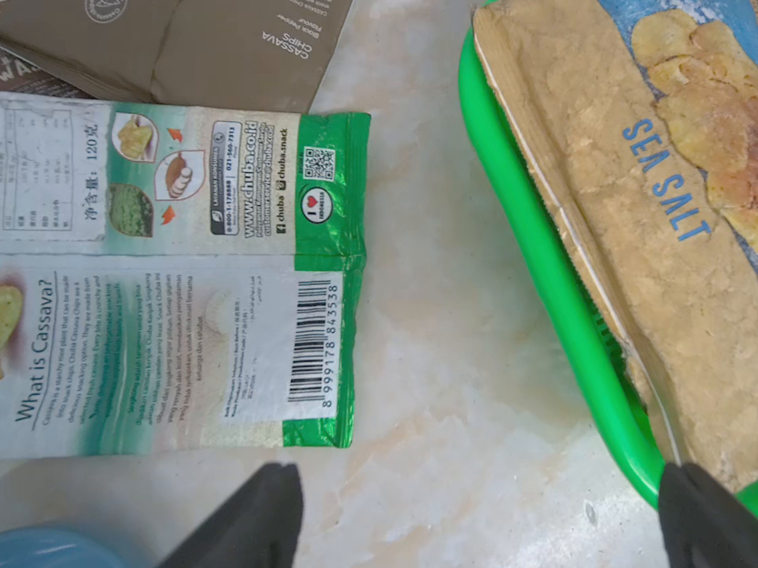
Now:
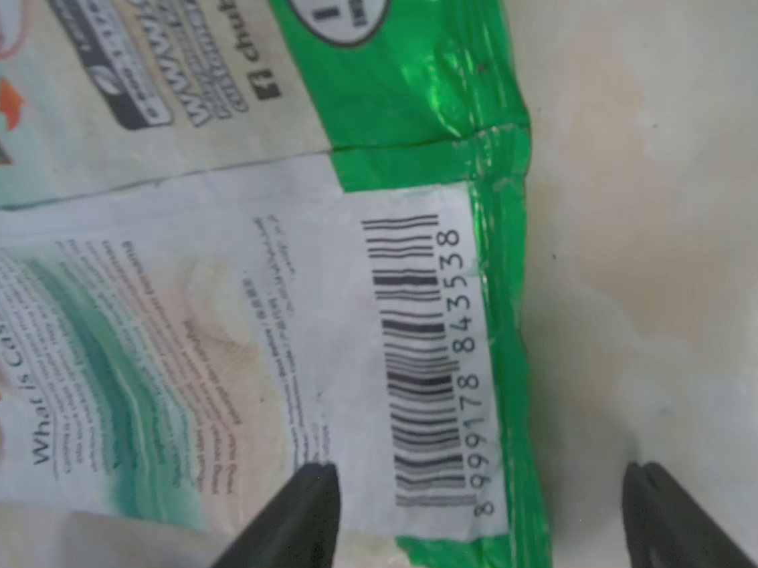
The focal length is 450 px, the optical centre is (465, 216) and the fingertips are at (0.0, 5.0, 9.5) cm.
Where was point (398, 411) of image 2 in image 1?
[297, 359]
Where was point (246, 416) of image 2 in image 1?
[206, 375]
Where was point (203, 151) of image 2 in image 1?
[242, 246]
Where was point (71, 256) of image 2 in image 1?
[150, 281]
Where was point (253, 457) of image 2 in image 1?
[202, 399]
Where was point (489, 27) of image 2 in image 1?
[358, 227]
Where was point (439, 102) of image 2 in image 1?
[339, 244]
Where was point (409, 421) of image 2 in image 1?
[301, 362]
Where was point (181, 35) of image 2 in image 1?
[258, 208]
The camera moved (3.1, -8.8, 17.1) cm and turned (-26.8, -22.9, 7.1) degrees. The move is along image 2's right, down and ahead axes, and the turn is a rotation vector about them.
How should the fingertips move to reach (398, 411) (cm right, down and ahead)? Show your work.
In image 1: (297, 359)
Lens distortion: small
Without the rotation = (297, 359) rotated by (26.8, 22.9, -7.1) degrees = (494, 146)
Parallax in y = 146 − 411 = -265 px
Pixels from centre = 146 − 216 = -70 px
Depth = (focal length × move down − pixels from centre × move ahead) ÷ parallax = (450 × (-8.8) − (-70) × 17.1) ÷ (-265) = (-3960 − (-1197)) ÷ (-265) = -2763 ÷ (-265) = 10.4 cm
Right of the camera ≈ -1.5 cm
Down from the camera ≈ 4.2 cm
From the fingertips = (right, down, depth) − fingertips = (-1.5, 4.2, 10.4) − (0.0, 5.0, 9.5) = (-1.5, -0.8, 0.9) cm
Is that point where the fingertips would close? maybe
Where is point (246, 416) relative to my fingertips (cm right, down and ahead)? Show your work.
In image 1: (206, 375)
Lens distortion: small
Without the rotation = (206, 375) rotated by (26.8, 22.9, -7.1) degrees = (424, 166)
Parallax in y = 166 − 416 = -250 px
Pixels from centre = 166 − 216 = -50 px
Depth = (focal length × move down − pixels from centre × move ahead) ÷ parallax = (450 × (-8.8) − (-50) × 17.1) ÷ (-250) = (-3960 − (-855)) ÷ (-250) = -3105 ÷ (-250) = 12.4 cm
Right of the camera ≈ -6.1 cm
Down from the camera ≈ 5.2 cm
From the fingertips = (right, down, depth) − fingertips = (-6.1, 5.2, 12.4) − (0.0, 5.0, 9.5) = (-6.1, 0.2, 2.9) cm
Is that point where the fingertips would close? no
